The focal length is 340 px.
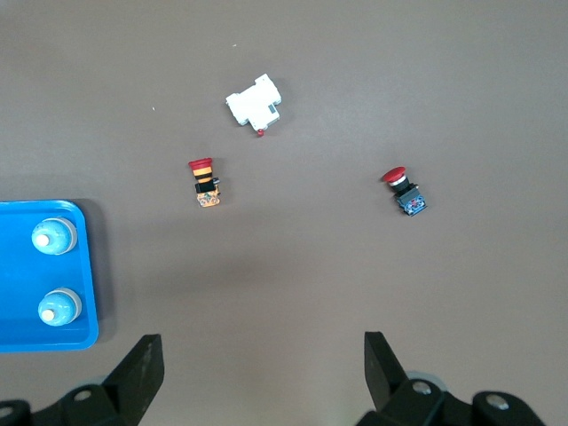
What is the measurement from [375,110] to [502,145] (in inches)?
8.71

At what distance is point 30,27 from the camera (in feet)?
1.79

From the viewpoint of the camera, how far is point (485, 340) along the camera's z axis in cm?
61.8

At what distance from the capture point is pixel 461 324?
61.4 centimetres

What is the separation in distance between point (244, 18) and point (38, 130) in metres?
0.39

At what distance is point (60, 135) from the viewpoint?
57.0 cm

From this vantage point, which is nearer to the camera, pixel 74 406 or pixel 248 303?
pixel 74 406

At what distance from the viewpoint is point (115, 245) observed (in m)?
0.60

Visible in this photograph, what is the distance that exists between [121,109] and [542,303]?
803 mm

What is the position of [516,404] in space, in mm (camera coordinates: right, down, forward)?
(63, 52, 94)

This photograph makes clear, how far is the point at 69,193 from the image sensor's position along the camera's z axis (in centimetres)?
58.4

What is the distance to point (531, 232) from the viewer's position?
0.59 metres

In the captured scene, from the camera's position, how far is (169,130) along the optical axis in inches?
22.35

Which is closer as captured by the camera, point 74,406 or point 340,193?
point 74,406

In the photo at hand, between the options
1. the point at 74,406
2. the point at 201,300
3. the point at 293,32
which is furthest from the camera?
the point at 201,300

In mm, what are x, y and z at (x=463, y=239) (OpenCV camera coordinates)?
(308, 43, 591)

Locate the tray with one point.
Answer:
[18,267]

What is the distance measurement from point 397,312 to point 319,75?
42.9 centimetres
